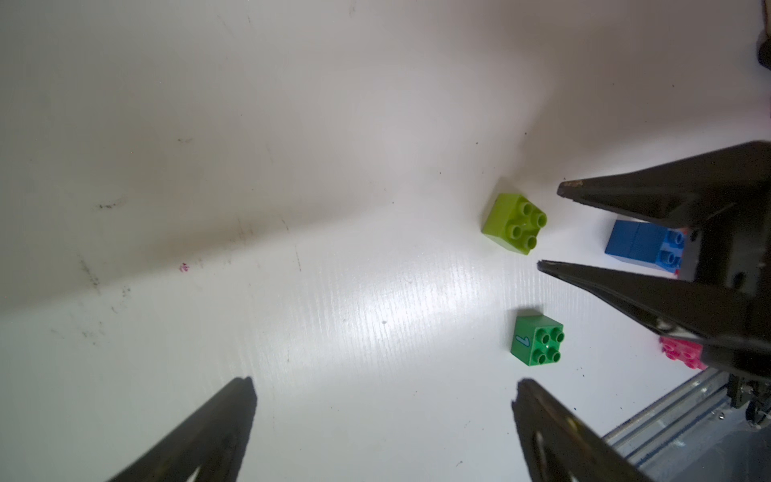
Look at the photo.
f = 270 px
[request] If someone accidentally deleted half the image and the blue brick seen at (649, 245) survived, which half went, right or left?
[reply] Left.
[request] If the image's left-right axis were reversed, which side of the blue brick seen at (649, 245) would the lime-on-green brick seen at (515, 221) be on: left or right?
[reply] Right.
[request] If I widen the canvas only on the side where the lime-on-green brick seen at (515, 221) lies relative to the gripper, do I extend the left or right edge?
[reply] Right.
